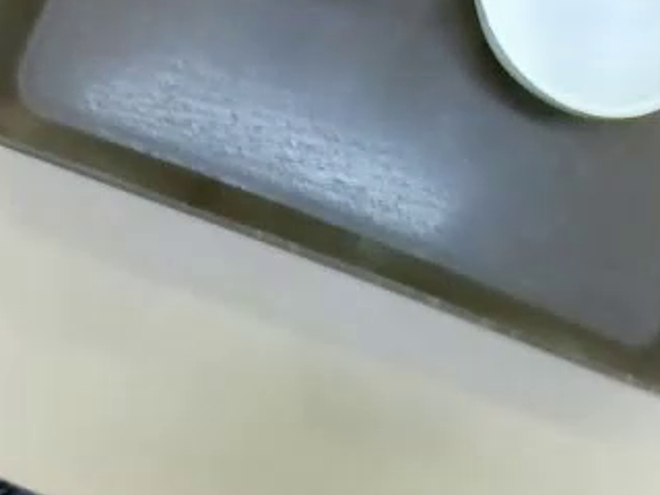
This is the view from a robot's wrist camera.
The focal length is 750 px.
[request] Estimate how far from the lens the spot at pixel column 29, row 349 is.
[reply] I'd say 0.342 meters.
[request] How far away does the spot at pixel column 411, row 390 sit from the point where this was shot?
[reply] Roughly 0.359 meters from the viewpoint.
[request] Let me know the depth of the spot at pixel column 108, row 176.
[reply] About 0.319 meters from the camera.
